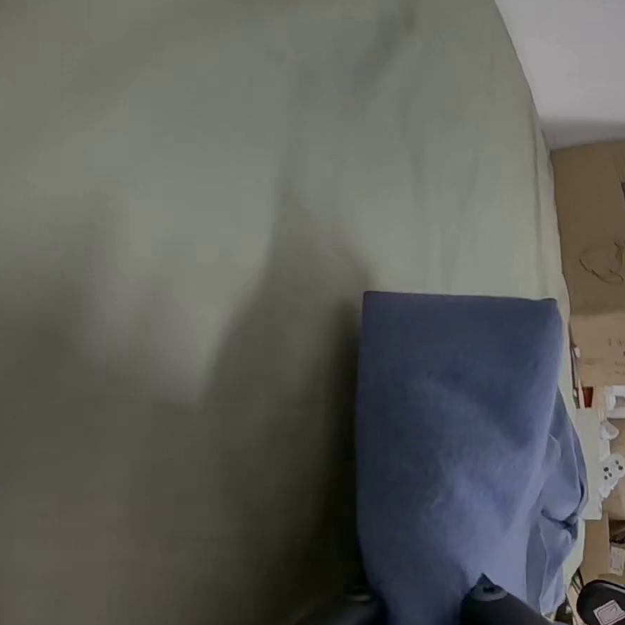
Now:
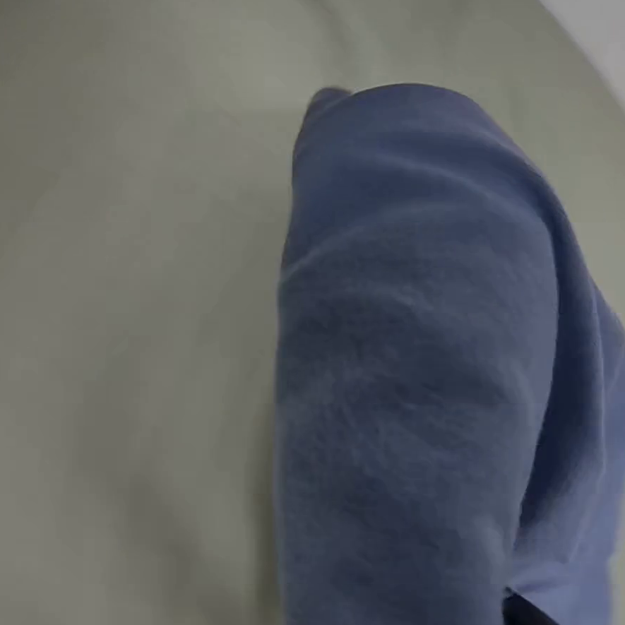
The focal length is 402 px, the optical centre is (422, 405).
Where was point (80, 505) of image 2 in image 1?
out of view
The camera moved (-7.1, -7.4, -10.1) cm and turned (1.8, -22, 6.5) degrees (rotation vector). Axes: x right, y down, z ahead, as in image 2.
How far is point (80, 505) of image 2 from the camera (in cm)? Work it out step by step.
Match in image 1: out of view, so can't triangulate
Depth by eye ≈ 7.3 cm
